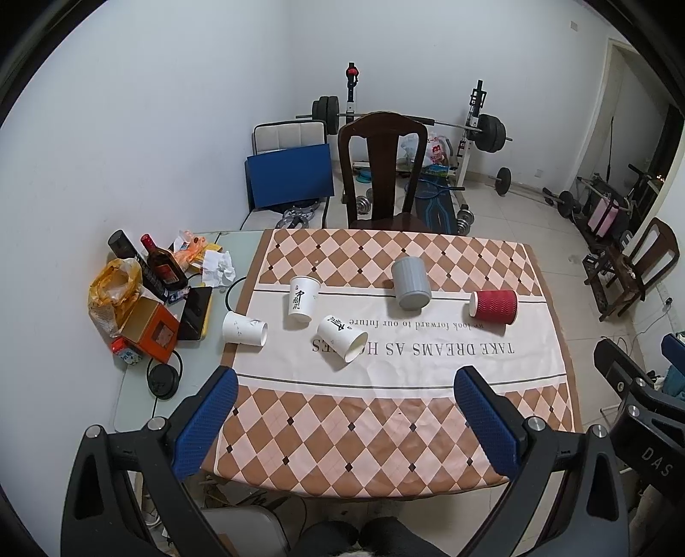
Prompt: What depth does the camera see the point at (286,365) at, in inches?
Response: 21.1 in

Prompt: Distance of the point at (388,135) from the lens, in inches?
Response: 40.4 in

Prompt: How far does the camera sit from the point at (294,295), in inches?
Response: 22.7 in

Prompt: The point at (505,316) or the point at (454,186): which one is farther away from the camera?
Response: The point at (454,186)

